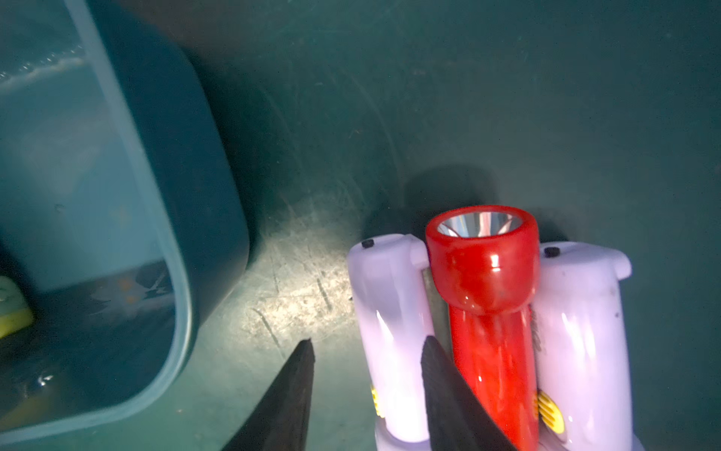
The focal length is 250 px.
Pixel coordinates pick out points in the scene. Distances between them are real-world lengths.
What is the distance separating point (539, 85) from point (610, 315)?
10.4 cm

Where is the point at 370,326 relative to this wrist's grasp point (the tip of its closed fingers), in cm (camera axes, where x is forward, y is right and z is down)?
(3.0, 0.5, 0.1)

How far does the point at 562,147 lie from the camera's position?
0.435 feet

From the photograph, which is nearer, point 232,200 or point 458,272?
point 458,272

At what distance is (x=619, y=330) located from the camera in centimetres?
10.8

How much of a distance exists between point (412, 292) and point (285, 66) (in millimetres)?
126

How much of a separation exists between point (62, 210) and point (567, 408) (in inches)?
11.45

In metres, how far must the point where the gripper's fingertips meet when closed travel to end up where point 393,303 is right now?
0.03

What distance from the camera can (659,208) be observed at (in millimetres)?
135

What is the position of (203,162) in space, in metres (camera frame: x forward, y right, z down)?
(0.114, -0.070, -0.022)

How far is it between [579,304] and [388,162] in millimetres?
104

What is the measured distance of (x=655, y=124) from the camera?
0.422ft

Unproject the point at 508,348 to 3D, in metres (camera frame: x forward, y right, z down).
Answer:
(0.114, 0.067, 0.056)

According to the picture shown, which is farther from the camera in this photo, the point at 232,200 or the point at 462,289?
the point at 232,200

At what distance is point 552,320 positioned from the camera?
114 millimetres

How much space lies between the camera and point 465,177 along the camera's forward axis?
0.452 feet

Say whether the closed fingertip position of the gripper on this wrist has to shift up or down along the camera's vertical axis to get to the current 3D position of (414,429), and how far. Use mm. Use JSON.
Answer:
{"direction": "down", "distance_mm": 52}

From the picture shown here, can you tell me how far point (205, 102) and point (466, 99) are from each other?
135 millimetres

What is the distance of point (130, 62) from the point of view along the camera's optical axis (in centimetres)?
8.4

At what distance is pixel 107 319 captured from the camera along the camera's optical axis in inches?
6.13

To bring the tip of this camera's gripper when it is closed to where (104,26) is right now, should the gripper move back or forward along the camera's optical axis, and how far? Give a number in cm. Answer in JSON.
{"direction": "back", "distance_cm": 1.7}

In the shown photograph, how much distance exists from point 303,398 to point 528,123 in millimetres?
154

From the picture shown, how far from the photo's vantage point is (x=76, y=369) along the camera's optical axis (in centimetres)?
12.0

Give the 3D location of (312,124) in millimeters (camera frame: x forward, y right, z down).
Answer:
(137, -26, -46)

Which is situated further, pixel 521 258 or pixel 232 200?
pixel 232 200
